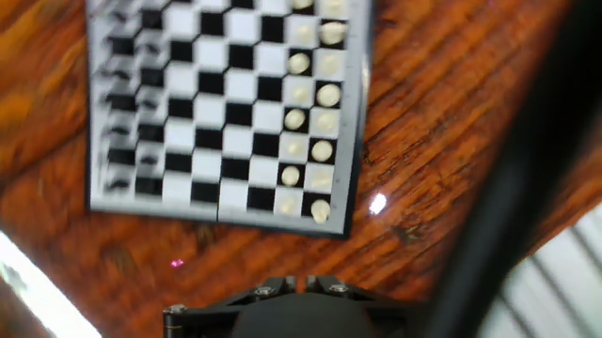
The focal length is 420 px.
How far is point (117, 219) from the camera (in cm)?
37.0
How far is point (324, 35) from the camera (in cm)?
32.0
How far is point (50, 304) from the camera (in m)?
0.385
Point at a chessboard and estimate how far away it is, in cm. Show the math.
Location: (215, 141)
Edges: (89, 118), (364, 118)
Span in pixels = 364 - 89 = 275 px
Actual span ~ 21.9 cm
Depth = focal length * actual span / span in pixels = 420 * 21.9 / 275 = 33.4 cm
